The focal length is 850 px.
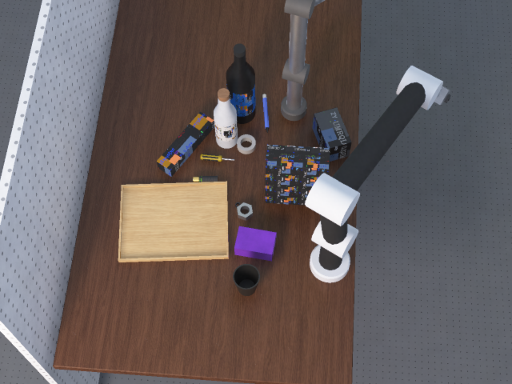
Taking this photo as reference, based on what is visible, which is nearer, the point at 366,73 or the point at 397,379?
the point at 397,379

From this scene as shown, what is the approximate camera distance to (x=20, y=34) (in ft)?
10.766

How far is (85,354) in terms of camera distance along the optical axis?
6.783 ft

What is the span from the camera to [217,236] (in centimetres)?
219.9

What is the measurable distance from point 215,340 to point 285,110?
0.665m

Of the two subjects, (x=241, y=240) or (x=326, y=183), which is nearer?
(x=326, y=183)

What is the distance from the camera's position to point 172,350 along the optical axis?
6.790 ft

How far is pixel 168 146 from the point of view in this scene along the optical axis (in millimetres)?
2322

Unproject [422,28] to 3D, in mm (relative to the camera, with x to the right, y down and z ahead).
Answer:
(643, -634, 3283)

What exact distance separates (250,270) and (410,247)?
942 millimetres

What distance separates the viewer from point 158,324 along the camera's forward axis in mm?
2099

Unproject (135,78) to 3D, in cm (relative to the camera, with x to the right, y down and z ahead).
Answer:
(-34.4, -32.6, 242.1)

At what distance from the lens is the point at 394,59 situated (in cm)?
321.9

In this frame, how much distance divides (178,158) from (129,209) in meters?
0.186

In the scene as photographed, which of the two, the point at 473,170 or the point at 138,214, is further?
the point at 473,170

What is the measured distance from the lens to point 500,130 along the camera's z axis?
3.080 meters

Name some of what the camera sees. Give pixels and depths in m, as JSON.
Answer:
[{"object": "tray", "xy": [174, 222], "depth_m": 2.218}, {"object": "box", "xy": [294, 172], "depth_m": 2.076}]

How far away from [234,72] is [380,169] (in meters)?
1.011
